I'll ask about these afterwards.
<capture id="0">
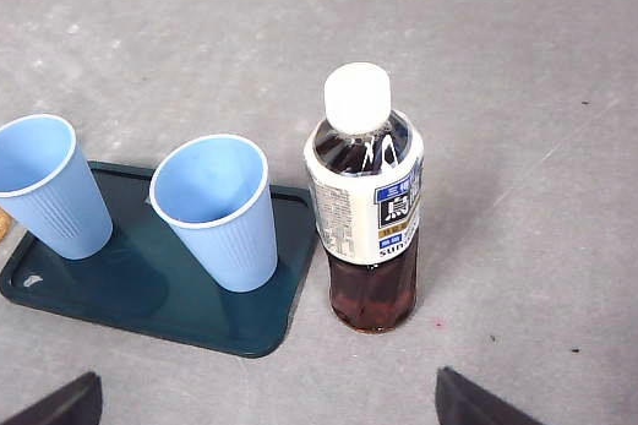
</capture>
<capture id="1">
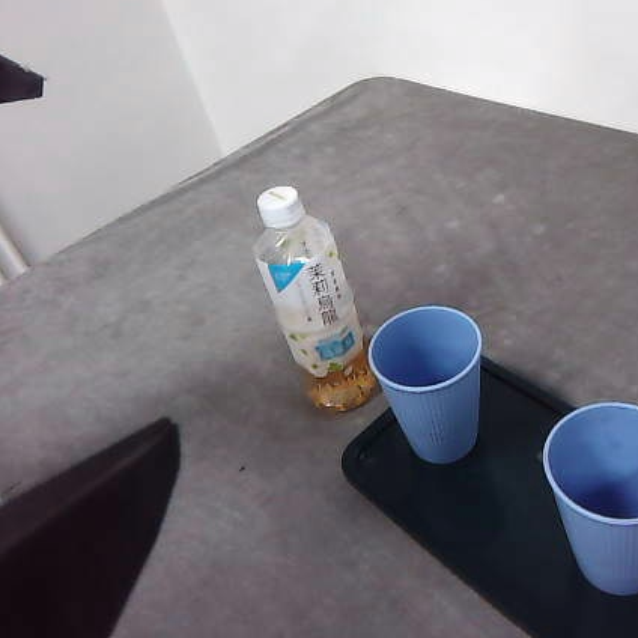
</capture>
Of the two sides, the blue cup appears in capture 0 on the left.
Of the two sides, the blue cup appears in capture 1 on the right.
